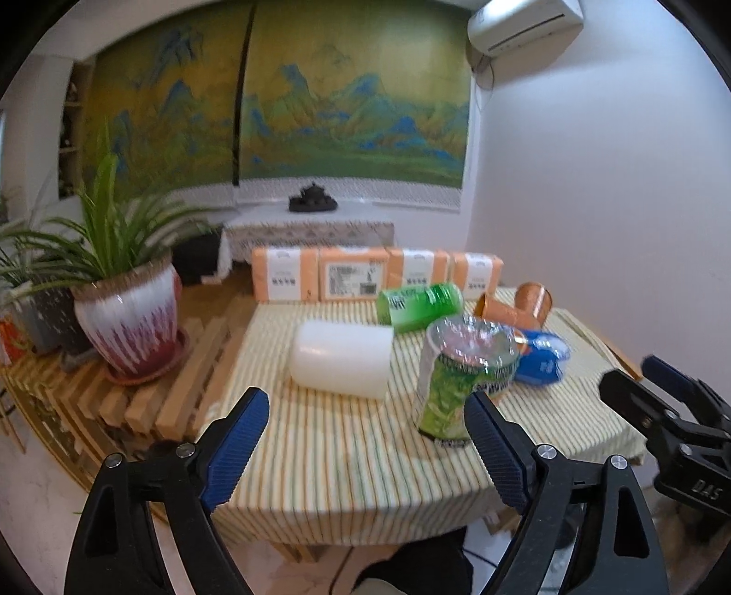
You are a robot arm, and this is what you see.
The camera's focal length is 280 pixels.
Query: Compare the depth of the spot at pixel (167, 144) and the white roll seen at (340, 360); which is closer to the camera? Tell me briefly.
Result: The white roll seen at (340, 360) sits closer.
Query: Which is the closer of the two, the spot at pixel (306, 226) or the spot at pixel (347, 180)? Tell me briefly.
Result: That would be the spot at pixel (306, 226).
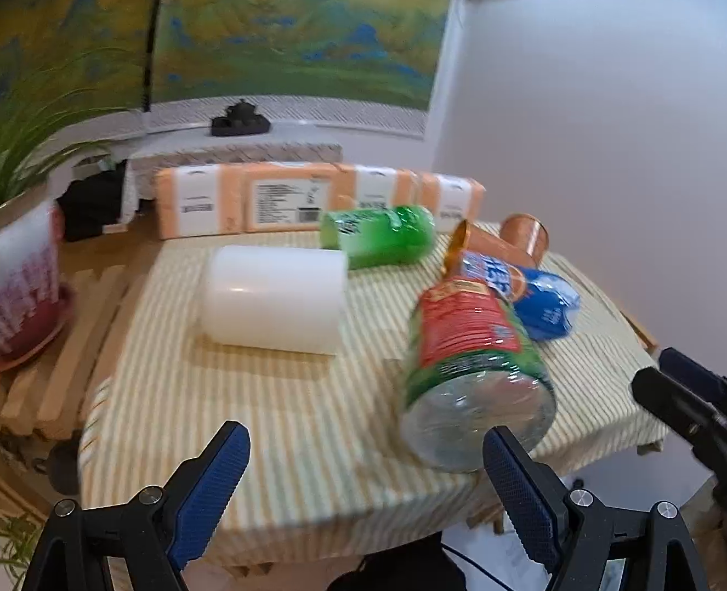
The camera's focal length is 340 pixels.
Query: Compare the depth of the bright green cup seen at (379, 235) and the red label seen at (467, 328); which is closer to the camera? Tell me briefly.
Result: The red label sits closer.
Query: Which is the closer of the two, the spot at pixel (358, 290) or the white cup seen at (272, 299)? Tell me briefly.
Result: That would be the white cup seen at (272, 299).
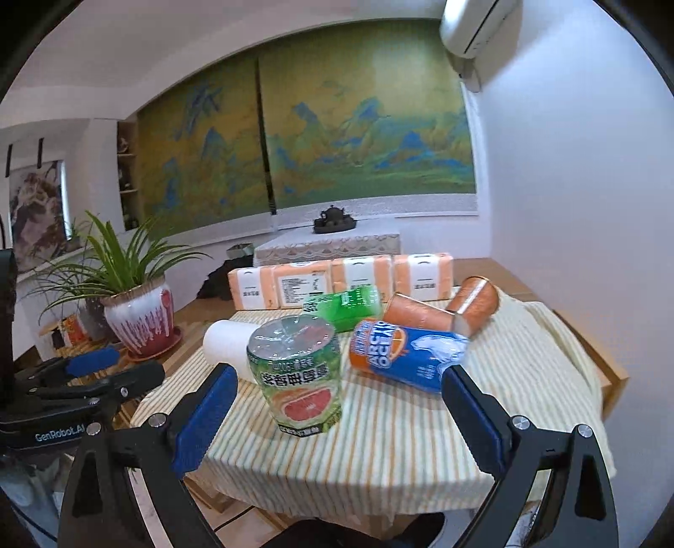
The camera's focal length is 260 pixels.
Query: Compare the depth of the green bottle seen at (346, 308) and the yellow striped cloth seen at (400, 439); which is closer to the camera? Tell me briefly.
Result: The yellow striped cloth sits closer.
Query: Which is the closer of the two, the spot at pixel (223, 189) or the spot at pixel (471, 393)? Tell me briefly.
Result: That would be the spot at pixel (471, 393).
